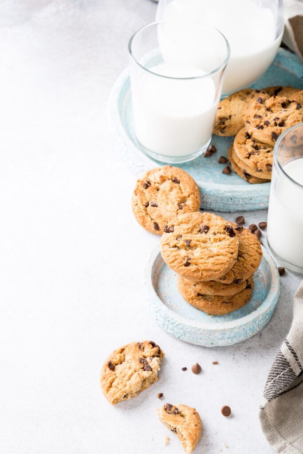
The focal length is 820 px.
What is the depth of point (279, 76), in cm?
84.5
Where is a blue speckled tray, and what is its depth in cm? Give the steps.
Pixel: (206, 322)
Opposite edges: (148, 303), (273, 309)
Apparent span = √((273 − 148)² + (309 − 303)²) = 125 px
Actual span ≈ 10.0 cm
Distance from the camera = focal length × actual span ÷ apparent span = 820 × 10.0 ÷ 125 = 65.6 cm
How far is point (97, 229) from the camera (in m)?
0.724
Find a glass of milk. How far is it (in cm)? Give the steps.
Pixel: (176, 88)
Opposite edges: (171, 162), (182, 21)
Apparent span = √((182 − 171)² + (162 − 21)²) = 141 px
Actual span ≈ 12.9 cm
Distance from the camera = focal length × actual span ÷ apparent span = 820 × 12.9 ÷ 141 = 75.0 cm
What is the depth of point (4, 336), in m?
0.654
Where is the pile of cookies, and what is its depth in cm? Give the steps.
Pixel: (211, 260)
Opposite edges: (178, 217), (244, 304)
Apparent span = √((244 − 178)² + (304 − 217)²) = 109 px
Actual span ≈ 8.5 cm
Distance from the camera = focal length × actual span ÷ apparent span = 820 × 8.5 ÷ 109 = 63.9 cm
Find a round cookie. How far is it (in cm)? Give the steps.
Pixel: (200, 246)
Opposite edges: (159, 244), (237, 248)
Apparent span = √((237 − 159)² + (248 − 244)²) = 78 px
Actual span ≈ 5.9 cm
Distance from the camera = focal length × actual span ÷ apparent span = 820 × 5.9 ÷ 78 = 62.0 cm
